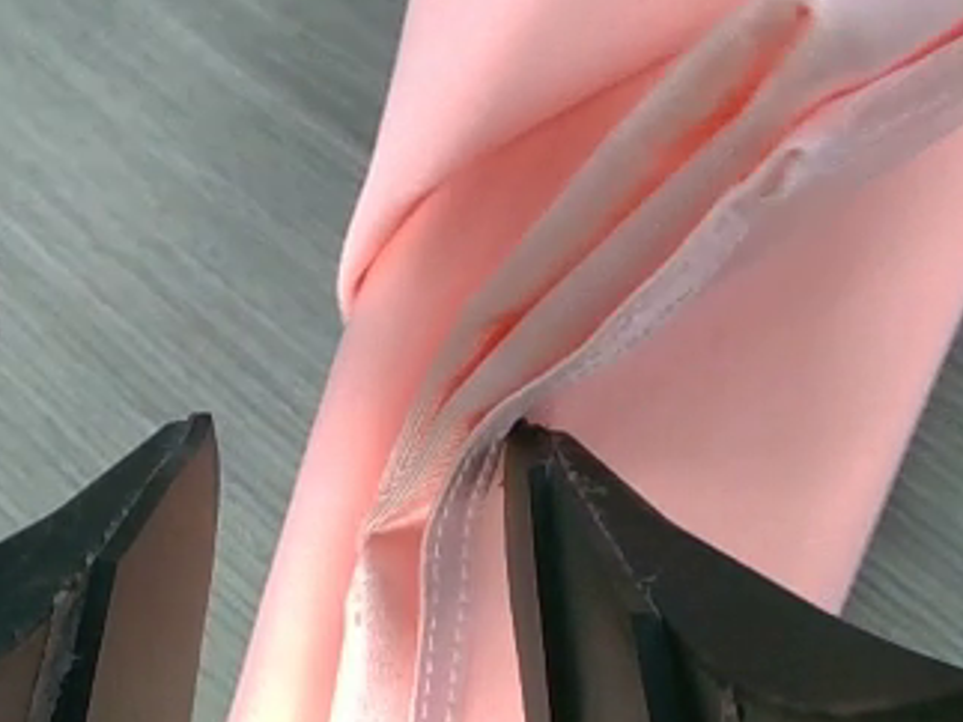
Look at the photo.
From the hand's current position, the cloth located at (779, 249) is to the right.
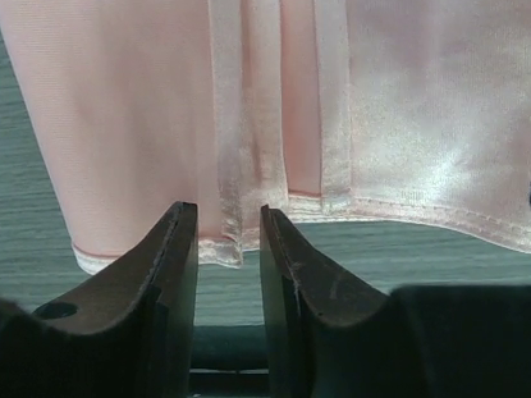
From the hand's current position, the cloth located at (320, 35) is to the right.
